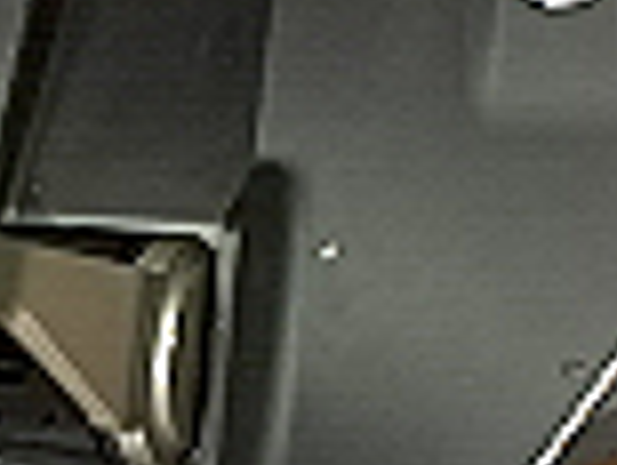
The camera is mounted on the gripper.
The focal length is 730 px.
For this image, is the spot at (132, 4) less than 28 cm away from the camera? (Y/N) N
How far does the camera sit from the spot at (548, 148)? 39.6 cm
Check if the spot at (132, 148) is closer to camera than the spot at (468, 428). (Y/N) N
Is the spot at (156, 380) set back farther from the camera than the spot at (116, 188)? (Y/N) N
what is distance of the spot at (36, 308) to the camera 31.1 cm
